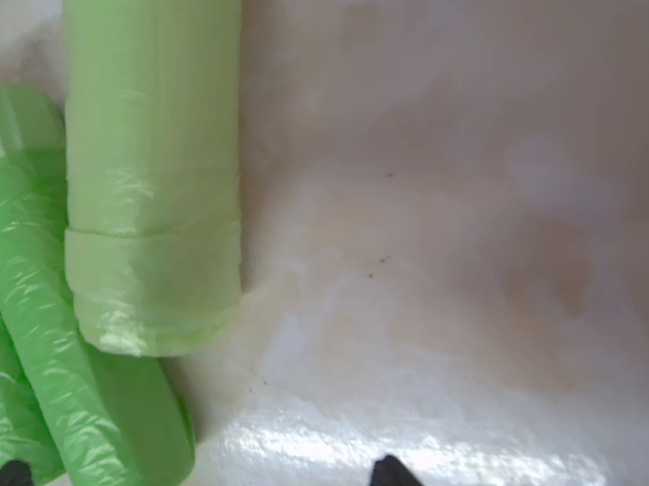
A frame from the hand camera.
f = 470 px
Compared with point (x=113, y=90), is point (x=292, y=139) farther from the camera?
Yes
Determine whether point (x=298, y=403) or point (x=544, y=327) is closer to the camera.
Point (x=544, y=327)
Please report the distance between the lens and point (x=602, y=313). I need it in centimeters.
13.6 cm
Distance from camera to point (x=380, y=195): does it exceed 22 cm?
No
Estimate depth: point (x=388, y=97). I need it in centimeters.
13.9 cm
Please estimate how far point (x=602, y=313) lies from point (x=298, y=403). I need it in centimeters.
8.5 cm
